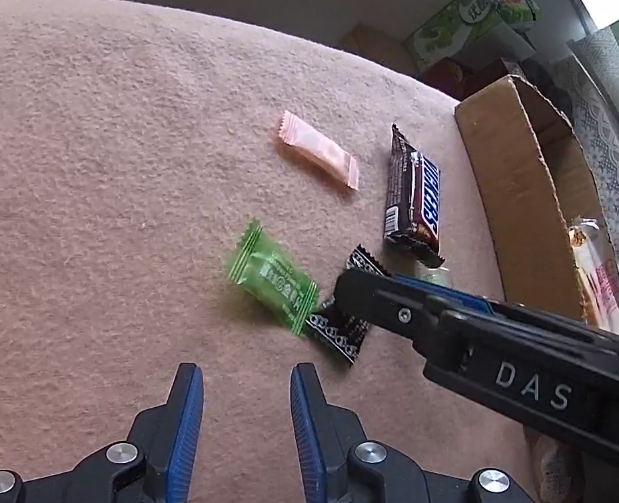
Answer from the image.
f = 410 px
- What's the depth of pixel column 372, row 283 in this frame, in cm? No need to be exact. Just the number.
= 16
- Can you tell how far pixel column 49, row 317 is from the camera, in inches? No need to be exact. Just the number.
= 4
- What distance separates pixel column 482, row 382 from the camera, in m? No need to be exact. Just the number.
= 0.09
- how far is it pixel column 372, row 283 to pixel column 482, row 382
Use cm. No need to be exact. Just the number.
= 7
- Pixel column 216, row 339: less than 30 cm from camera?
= Yes
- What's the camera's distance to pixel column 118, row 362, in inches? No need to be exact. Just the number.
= 5
